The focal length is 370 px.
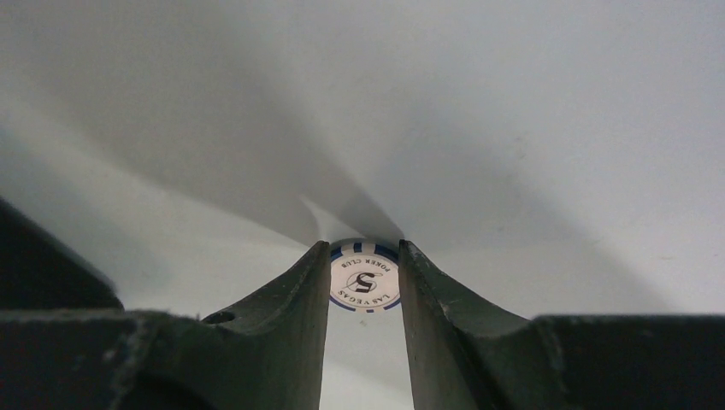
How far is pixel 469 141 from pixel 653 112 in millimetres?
56

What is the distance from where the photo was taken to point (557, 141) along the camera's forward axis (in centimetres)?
12.0

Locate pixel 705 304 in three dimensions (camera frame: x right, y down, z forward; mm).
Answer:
(147, 42, 157)

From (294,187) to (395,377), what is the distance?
129mm

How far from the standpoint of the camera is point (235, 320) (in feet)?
0.232

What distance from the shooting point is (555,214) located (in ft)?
0.448

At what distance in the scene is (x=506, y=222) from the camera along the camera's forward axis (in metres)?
0.140

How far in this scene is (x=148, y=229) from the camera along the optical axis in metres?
0.152

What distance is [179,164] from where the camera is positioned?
13.3cm

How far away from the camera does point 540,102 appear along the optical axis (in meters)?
0.114

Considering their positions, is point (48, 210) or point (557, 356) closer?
point (557, 356)

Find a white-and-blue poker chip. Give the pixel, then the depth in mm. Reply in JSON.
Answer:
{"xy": [364, 278], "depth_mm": 153}

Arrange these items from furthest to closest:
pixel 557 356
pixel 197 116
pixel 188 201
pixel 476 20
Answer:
pixel 188 201 > pixel 197 116 > pixel 476 20 > pixel 557 356

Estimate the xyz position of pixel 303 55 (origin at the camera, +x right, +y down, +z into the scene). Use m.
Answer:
(-0.018, -0.045, 0.110)

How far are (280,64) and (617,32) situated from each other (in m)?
0.097

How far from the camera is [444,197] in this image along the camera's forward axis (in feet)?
0.444

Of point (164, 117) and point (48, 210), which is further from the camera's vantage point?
point (48, 210)
